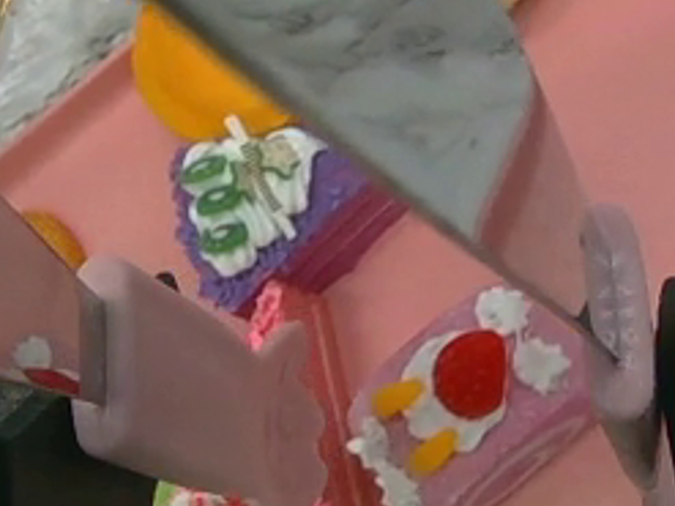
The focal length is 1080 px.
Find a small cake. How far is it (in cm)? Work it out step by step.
Pixel: (274, 206)
Edges: (187, 148), (334, 279)
Size in the image = √((334 - 187)² + (279 - 148)²) = 197 px
Real size ≈ 5.1 cm
Depth = focal length × real size / size in the image = 1080 × 5.1 / 197 = 28.0 cm
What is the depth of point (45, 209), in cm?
32.6
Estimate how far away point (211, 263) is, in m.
0.267
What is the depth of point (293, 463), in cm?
15.1
